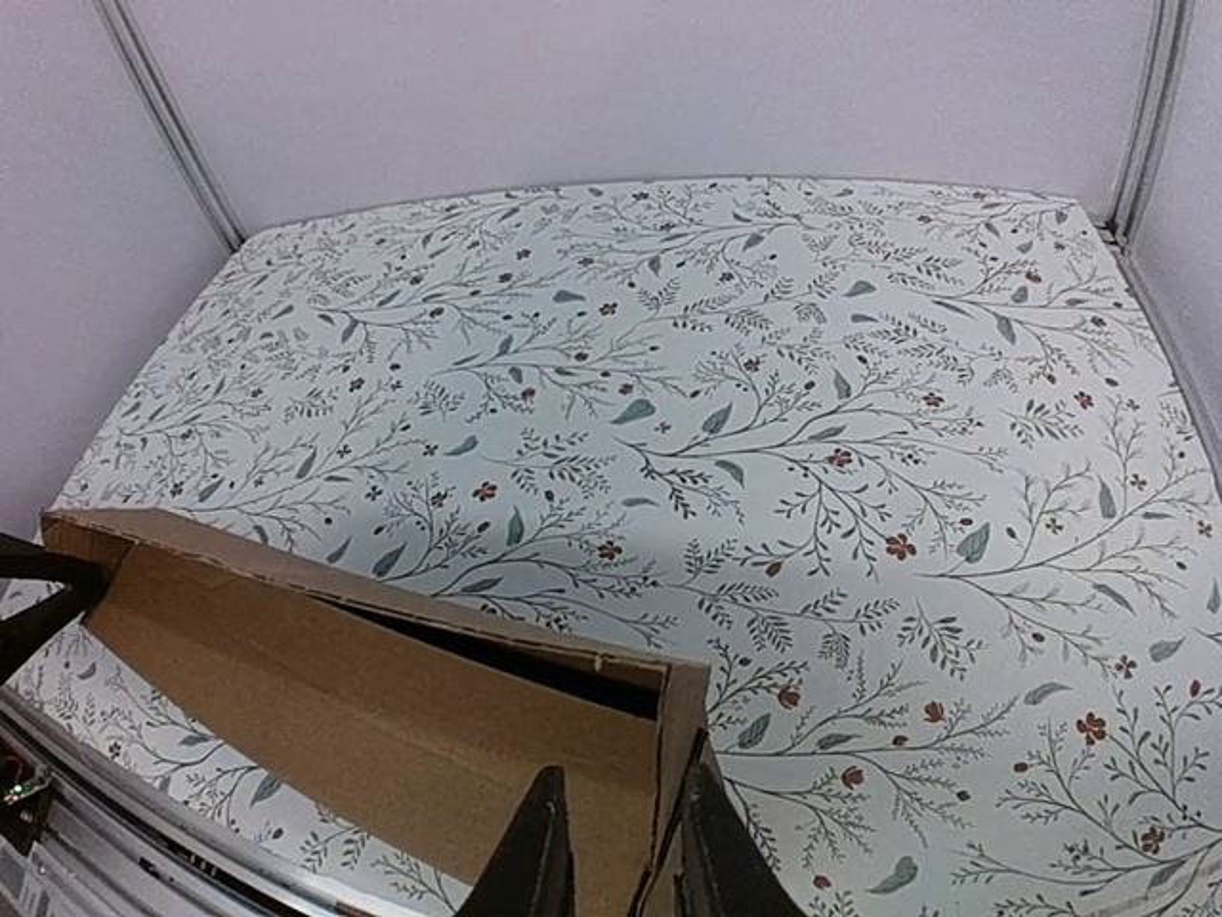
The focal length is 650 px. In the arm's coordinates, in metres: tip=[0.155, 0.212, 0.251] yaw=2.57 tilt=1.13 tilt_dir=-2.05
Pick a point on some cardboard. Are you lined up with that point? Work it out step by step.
Cardboard: pixel (413, 711)
Going straight down, the gripper lands at: (714, 864)
Offset right in the image ≈ -0.070 m
Offset up in the image ≈ 0.033 m
Image right, in the arm's axes = (cos(yaw), sin(yaw)) = (cos(2.57), sin(2.57)) = (-0.841, 0.541)
Image up, in the arm's axes = (-sin(yaw), cos(yaw)) = (-0.541, -0.841)
Move = offset right × image right + offset up × image up = -0.070 × (-0.841, 0.541) + 0.033 × (-0.541, -0.841) = (0.041, -0.066) m
New position = tip + move = (0.155, 0.212) + (0.041, -0.066) = (0.196, 0.146) m
Length of the move = √(0.041² + (-0.066)²) = 0.078 m
Lined up (within 0.02 m)? 0.078 ≥ 0.02, so no
